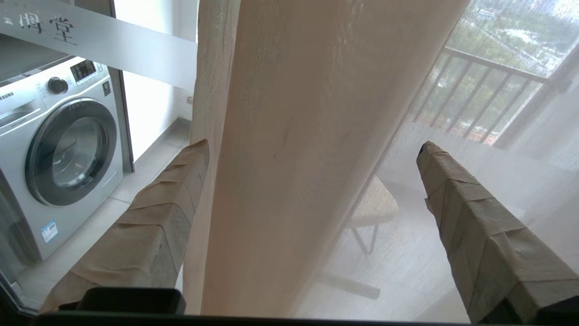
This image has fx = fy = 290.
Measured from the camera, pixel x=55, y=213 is 122 cm away.
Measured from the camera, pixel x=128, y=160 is 167 cm away.
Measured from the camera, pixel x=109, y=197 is 160 cm away.
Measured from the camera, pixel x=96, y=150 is 135 cm away.
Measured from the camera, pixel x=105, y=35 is 37 cm away.
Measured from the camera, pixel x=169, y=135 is 208 cm away.
